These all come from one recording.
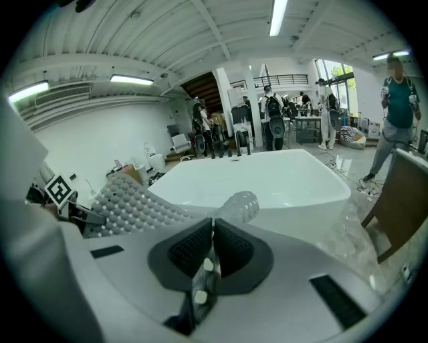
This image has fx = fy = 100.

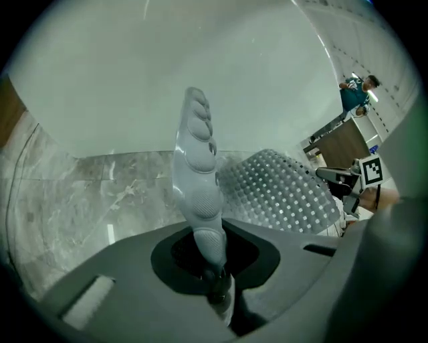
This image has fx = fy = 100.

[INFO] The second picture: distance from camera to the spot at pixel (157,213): 0.33 m
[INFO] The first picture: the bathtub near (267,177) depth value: 0.62 m
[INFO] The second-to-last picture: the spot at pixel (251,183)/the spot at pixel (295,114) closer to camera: the spot at pixel (251,183)
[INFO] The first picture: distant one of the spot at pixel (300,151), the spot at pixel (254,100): the spot at pixel (254,100)
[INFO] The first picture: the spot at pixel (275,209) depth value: 0.40 m
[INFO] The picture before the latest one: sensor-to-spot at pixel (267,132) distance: 2.23 m
